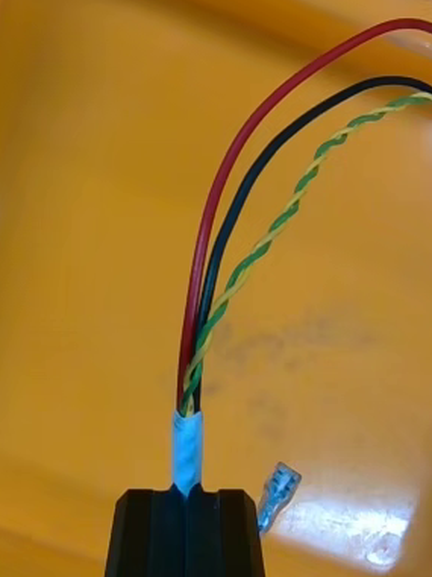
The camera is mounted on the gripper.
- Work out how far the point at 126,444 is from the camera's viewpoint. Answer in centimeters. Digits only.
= 29
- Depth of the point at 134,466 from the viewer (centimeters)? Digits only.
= 30
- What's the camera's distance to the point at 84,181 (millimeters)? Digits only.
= 247
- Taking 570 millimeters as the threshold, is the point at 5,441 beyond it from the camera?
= no
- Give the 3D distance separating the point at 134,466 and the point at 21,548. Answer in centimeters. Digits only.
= 7
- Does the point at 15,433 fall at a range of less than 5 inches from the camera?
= no
